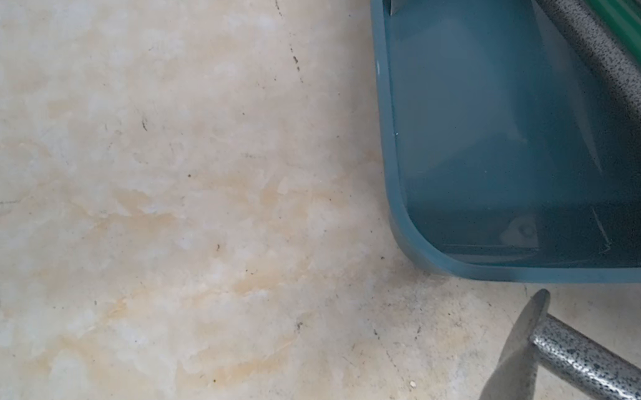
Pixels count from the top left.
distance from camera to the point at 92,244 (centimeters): 28.4
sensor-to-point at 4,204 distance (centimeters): 29.0
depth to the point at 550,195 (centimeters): 30.8
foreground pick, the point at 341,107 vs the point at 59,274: point at 59,274
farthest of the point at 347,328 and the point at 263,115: point at 263,115
